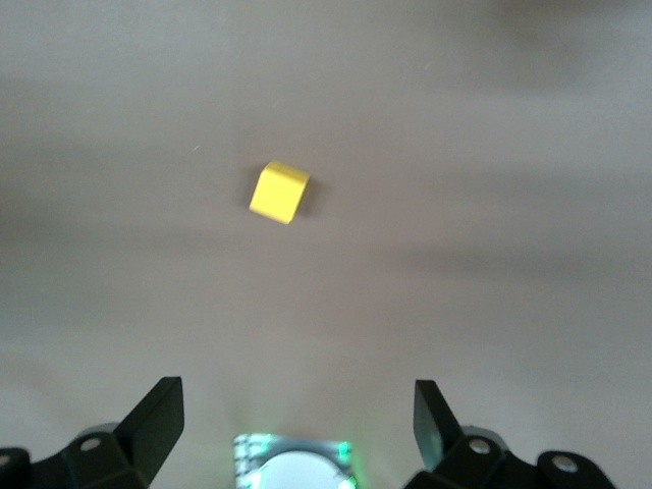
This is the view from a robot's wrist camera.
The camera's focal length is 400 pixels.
<question>How wide is the block at (281, 182) from the gripper's point of view (centimeters)? Just the number.</question>
<answer>5.0</answer>
<question>Where along the depth axis is the block at (281, 182), counting from the camera (centimeters)? Just the number.</question>
<answer>44.2</answer>
